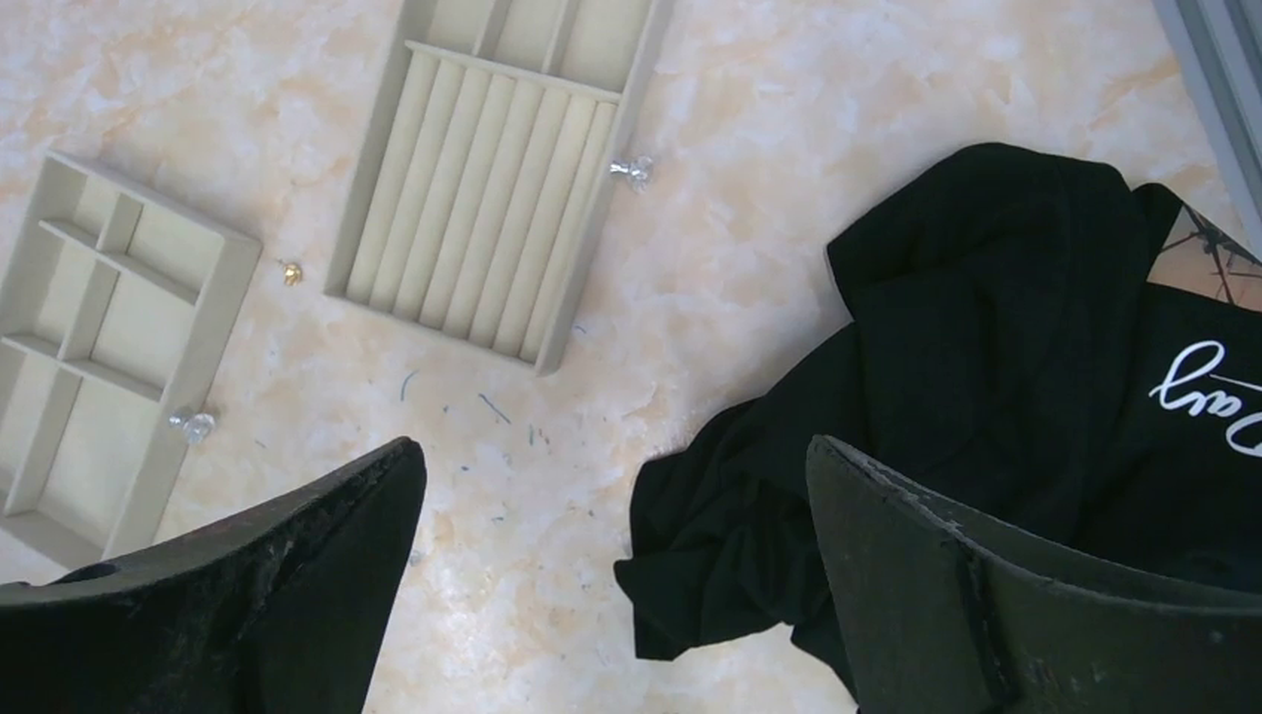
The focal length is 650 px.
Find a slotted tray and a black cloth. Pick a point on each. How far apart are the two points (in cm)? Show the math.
Slotted tray: pixel (491, 164), depth ≈ 34.1 cm
Black cloth: pixel (1012, 402), depth ≈ 27.2 cm
Difference in the image plane ≈ 26.6 cm
Depth difference = 34.1 − 27.2 = 6.9 cm
Total distance = √(difference in the image plane² + depth difference²) = √(26.6² + 6.9²) = 27.5 cm
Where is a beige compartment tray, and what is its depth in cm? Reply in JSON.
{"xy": [104, 342], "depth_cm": 40.5}
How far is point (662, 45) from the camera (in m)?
0.336
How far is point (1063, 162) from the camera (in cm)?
28.2
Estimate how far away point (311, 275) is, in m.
0.377
